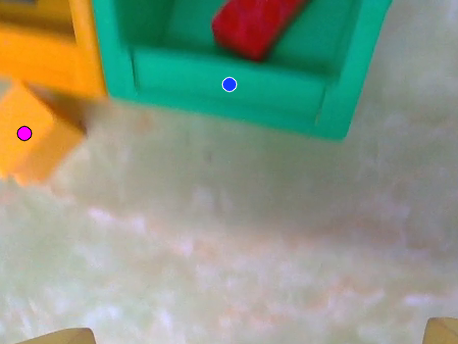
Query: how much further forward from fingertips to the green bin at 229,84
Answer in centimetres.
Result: Roughly 12.0 cm
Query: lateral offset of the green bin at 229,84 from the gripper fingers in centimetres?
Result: 1.2 cm left
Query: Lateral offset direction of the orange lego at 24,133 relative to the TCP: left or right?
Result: Left
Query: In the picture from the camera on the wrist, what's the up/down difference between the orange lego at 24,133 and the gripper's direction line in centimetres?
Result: 1.3 cm up
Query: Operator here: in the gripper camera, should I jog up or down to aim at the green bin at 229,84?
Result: Up
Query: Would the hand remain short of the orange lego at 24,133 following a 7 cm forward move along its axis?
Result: Yes
